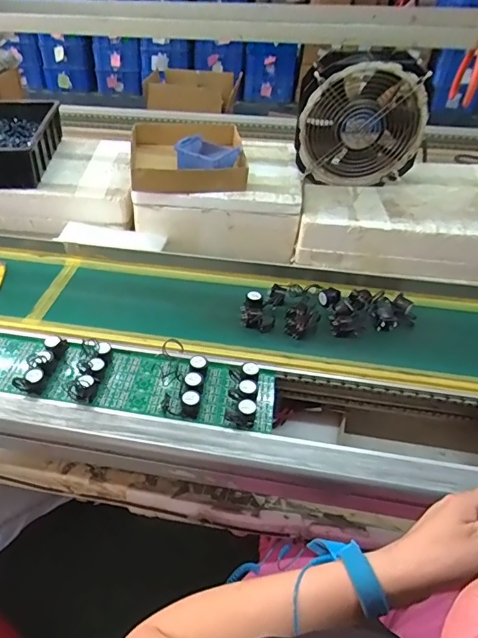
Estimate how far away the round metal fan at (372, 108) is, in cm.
85.0
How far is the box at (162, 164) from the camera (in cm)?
91.8
